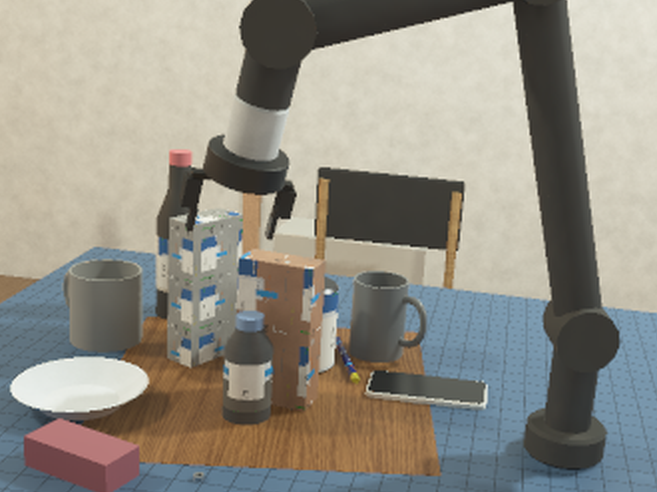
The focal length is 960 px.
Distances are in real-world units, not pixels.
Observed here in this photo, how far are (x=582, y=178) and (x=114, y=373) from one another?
58.0 centimetres

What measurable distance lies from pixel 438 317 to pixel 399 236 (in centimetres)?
134.9

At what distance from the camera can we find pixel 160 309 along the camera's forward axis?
53.43 inches

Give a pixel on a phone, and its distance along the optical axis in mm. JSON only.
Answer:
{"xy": [427, 389], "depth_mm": 1154}

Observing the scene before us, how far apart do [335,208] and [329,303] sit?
1605mm

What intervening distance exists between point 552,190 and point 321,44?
0.265 meters

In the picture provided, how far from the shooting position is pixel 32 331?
1.291 m

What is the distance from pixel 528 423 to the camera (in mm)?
1025

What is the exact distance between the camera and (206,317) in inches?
47.35

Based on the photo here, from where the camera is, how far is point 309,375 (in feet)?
3.592

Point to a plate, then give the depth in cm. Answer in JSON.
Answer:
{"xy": [80, 387], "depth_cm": 112.7}

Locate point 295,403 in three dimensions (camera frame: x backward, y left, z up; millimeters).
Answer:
(-1101, 37, -179)

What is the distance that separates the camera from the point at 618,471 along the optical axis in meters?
0.998

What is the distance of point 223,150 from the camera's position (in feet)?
3.006

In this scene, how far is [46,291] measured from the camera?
1438mm

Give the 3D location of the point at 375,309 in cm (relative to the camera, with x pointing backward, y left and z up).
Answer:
(-122.7, -6.0, -8.1)

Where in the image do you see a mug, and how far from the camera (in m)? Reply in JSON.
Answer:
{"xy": [104, 305], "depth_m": 1.219}
